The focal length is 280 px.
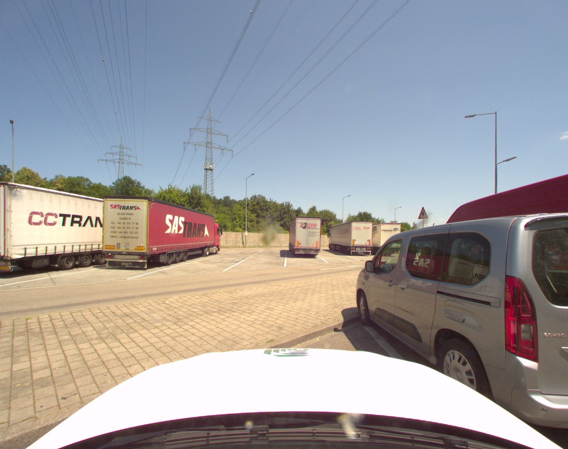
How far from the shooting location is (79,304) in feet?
22.0

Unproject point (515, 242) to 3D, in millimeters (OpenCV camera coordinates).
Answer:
(1806, 142, 2153)

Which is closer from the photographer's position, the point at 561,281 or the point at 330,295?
the point at 561,281

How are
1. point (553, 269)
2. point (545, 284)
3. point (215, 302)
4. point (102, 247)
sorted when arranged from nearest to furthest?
point (545, 284), point (553, 269), point (215, 302), point (102, 247)

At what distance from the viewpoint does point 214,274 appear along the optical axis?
1383 centimetres

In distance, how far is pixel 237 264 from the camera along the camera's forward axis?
19248 mm

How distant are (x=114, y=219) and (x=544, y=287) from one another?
56.5 feet

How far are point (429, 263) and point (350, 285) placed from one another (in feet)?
20.8

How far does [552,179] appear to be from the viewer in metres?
4.31

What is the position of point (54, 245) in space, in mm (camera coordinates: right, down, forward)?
(-11463, 1030, 13571)

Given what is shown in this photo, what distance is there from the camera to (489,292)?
7.10ft

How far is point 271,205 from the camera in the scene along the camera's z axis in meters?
58.5

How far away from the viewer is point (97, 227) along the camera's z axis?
54.7 ft

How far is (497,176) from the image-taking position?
23.2m

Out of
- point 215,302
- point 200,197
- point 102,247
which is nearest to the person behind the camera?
point 215,302

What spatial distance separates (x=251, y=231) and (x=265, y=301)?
45.5 meters

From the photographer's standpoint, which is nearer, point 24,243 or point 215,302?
point 215,302

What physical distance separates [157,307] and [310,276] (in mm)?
7710

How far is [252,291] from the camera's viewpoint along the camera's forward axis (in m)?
7.98

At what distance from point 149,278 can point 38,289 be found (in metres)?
3.83

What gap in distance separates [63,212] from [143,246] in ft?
13.7

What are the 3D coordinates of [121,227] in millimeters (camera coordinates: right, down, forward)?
(-8931, 200, 15040)

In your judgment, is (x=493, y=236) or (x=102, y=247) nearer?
(x=493, y=236)
